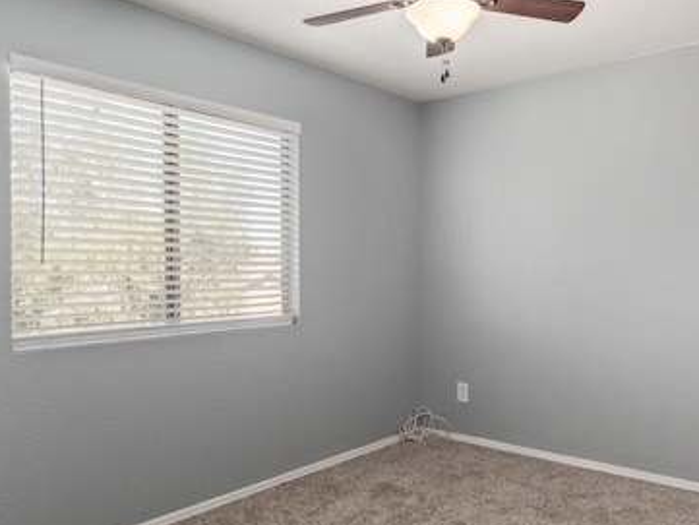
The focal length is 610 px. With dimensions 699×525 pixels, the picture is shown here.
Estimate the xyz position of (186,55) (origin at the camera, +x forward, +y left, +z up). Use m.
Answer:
(3.06, 0.79, 1.02)

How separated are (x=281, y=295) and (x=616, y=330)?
6.53 ft

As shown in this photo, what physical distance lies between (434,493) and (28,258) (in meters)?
2.25

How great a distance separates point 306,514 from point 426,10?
2.33 meters

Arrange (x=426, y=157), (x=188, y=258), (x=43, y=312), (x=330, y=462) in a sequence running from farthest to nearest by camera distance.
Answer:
(x=426, y=157) → (x=330, y=462) → (x=188, y=258) → (x=43, y=312)

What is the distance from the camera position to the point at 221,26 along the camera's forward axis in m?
3.11

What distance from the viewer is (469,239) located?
4.18 m

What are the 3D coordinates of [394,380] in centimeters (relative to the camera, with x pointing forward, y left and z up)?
(422, -32, -83)

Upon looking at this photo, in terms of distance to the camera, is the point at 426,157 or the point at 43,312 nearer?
the point at 43,312

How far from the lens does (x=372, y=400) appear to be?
13.3ft

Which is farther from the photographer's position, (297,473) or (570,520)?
(297,473)

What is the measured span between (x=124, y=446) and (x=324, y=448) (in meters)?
1.29

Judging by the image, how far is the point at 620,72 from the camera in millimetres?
3451

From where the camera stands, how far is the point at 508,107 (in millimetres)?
3961

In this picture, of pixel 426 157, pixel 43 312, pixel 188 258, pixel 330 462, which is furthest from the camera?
pixel 426 157

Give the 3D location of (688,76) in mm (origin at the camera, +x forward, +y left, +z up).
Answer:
(3193, -1861, 1018)

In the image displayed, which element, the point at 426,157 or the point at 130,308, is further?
the point at 426,157

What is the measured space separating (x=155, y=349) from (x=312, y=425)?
115 centimetres

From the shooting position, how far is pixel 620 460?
345 centimetres

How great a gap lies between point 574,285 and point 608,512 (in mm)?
1350

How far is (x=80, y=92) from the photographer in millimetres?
2693

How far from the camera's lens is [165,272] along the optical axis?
300 centimetres

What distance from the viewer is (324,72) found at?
148 inches
